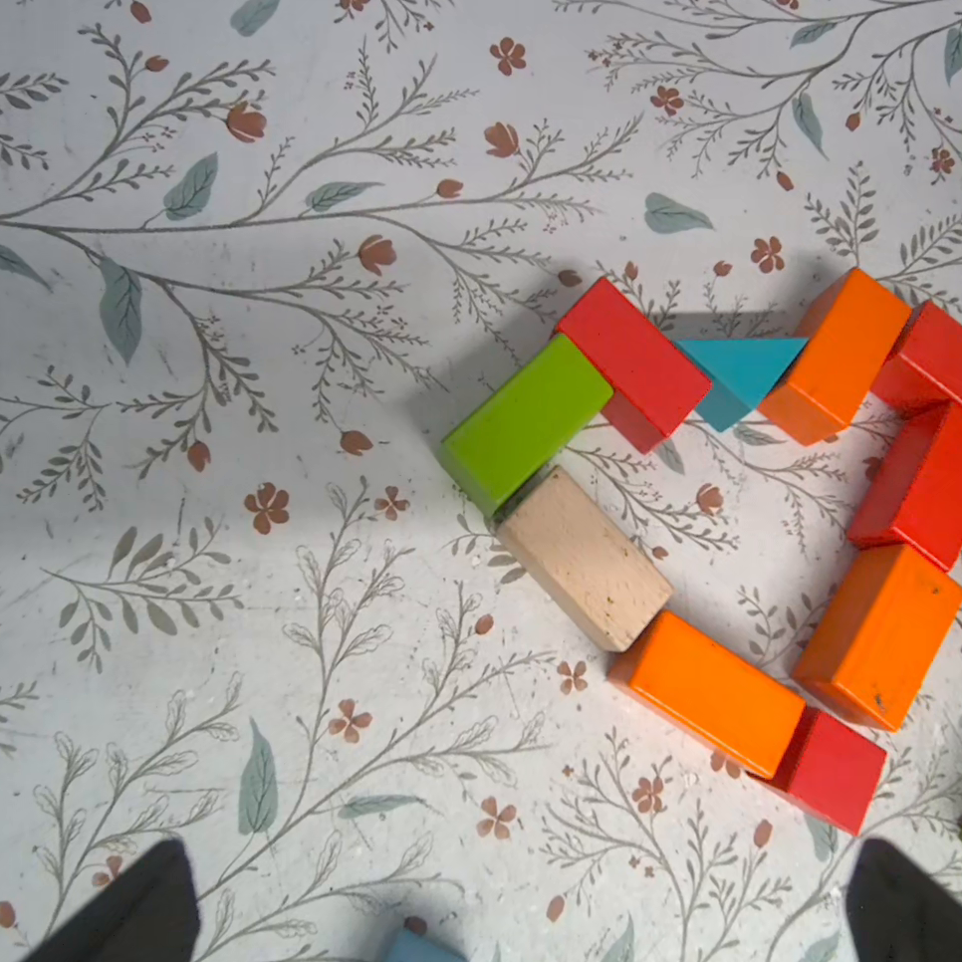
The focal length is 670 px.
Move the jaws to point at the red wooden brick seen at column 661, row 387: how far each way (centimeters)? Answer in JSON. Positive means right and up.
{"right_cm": 5.4, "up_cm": 0.8}

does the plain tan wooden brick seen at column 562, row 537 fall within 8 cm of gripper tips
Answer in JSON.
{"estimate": false}

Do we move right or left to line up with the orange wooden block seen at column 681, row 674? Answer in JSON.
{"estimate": "right"}

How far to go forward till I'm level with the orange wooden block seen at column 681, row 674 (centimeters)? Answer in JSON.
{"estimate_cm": 11.8}

